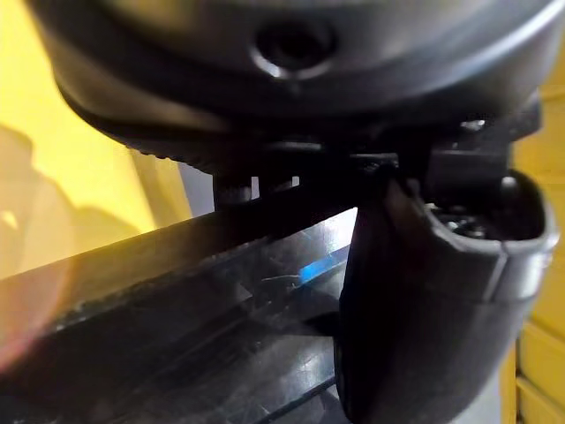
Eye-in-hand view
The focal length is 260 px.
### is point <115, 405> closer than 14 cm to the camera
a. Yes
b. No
a

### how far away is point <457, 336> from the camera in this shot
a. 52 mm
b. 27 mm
a

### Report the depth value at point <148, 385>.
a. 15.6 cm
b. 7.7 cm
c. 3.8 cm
b

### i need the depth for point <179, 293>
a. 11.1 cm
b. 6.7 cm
b

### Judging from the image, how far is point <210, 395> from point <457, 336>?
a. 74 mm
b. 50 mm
a

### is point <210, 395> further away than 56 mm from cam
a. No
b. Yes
b

